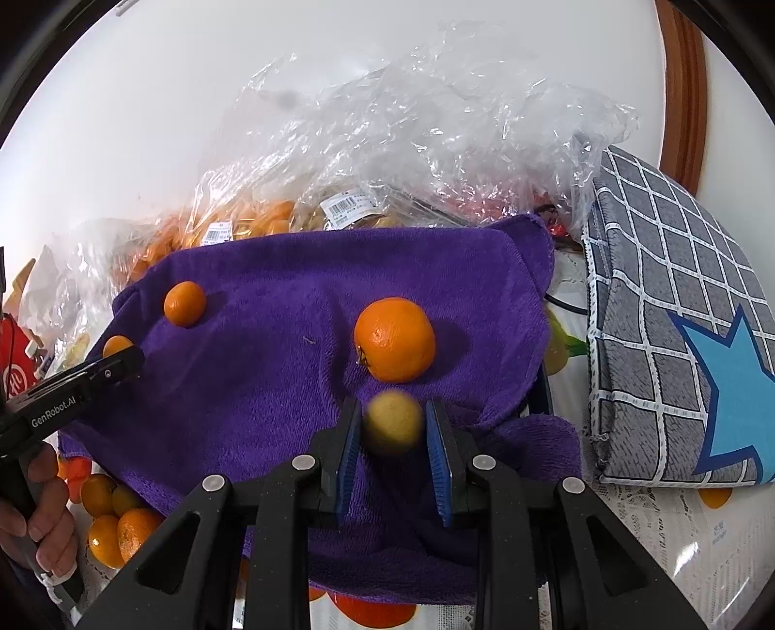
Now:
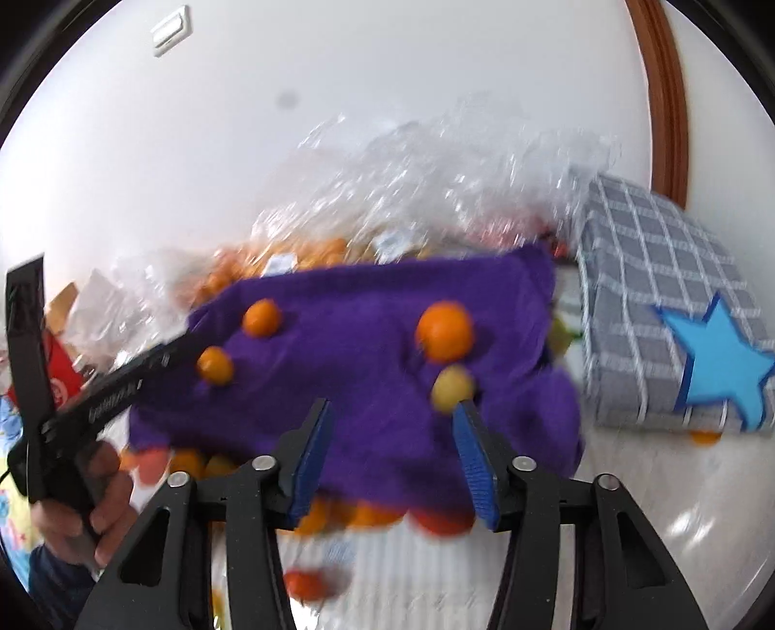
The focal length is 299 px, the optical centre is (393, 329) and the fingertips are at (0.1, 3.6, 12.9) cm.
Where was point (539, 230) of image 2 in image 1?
[535, 201]
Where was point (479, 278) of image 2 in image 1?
[453, 255]
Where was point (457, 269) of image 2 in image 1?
[425, 242]
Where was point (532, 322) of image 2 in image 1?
[522, 325]
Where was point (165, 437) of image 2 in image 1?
[84, 449]
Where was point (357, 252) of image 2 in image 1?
[304, 217]
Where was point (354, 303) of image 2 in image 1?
[292, 282]
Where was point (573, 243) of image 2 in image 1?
[578, 223]
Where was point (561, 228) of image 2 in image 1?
[563, 201]
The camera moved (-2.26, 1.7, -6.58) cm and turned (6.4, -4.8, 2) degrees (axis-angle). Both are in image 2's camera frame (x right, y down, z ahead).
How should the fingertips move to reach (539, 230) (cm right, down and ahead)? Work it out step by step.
Match in image 1: (535, 201)
Lens distortion: too large to triangulate
Depth ~ 27.5 cm
Right of the camera ~ 15.4 cm
Down from the camera ~ -10.4 cm
Offset = (right, down, depth) - fingertips = (15.4, -10.4, 27.5) - (0.1, 3.6, 12.9) = (15.3, -14.0, 14.6) cm
Would closing now pinch that exact spot? no
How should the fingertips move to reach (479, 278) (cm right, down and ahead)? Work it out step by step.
Match in image 1: (453, 255)
Lens distortion: small
Without the rotation = (453, 255) rotated by (-6.4, 4.8, -2) degrees = (476, 286)
Shift in y = 286 - 278 = 8 px, too small to triangulate
Depth ~ 26.5 cm
Right of the camera ~ 7.9 cm
Down from the camera ~ -4.7 cm
Offset = (right, down, depth) - fingertips = (7.9, -4.7, 26.5) - (0.1, 3.6, 12.9) = (7.8, -8.3, 13.6) cm
Would closing now pinch that exact spot? no
